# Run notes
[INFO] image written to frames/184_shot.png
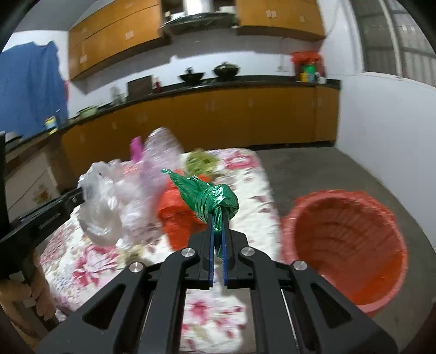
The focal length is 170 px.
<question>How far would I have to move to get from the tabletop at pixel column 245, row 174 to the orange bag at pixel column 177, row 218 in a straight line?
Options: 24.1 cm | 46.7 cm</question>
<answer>24.1 cm</answer>
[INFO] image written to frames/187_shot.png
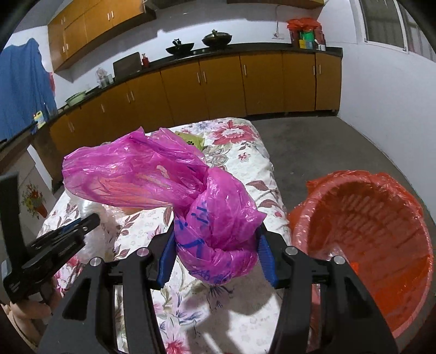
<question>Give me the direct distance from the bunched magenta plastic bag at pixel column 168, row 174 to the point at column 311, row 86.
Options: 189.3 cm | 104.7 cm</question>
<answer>189.3 cm</answer>
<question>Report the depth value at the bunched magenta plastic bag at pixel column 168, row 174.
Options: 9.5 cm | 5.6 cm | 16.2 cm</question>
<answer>9.5 cm</answer>
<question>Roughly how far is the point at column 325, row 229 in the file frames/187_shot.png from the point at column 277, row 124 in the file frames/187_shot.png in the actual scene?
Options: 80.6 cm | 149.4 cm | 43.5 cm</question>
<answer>149.4 cm</answer>
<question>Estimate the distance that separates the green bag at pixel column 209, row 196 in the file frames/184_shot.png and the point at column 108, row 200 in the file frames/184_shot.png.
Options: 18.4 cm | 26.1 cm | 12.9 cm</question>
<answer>12.9 cm</answer>
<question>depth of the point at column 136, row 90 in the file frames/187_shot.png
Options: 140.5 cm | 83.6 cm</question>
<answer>140.5 cm</answer>
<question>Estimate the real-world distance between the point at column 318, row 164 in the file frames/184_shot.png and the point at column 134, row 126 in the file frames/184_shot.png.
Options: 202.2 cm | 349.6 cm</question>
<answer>202.2 cm</answer>
